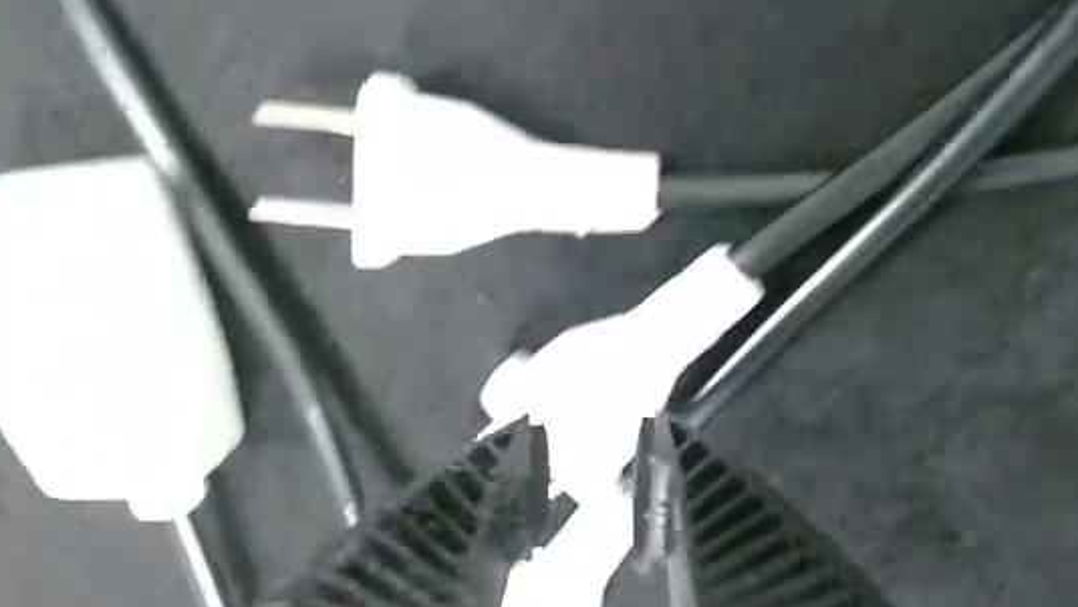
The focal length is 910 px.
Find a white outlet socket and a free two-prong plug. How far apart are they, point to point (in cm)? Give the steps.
White outlet socket: at (93, 337), depth ≈ 13.5 cm
Free two-prong plug: at (462, 176), depth ≈ 12.3 cm
Difference in the image plane ≈ 6.0 cm
Depth difference = 13.5 - 12.3 = 1.2 cm
Total distance = sqrt(difference in the image plane^2 + depth difference^2) = sqrt(6.0^2 + 1.2^2) = 6.1 cm
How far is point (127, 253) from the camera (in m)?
0.134
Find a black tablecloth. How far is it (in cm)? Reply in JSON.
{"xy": [1026, 458], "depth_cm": 12.9}
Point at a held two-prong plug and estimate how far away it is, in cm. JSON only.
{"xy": [593, 382], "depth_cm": 13.0}
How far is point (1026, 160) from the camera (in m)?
0.114
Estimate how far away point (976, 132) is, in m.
0.114
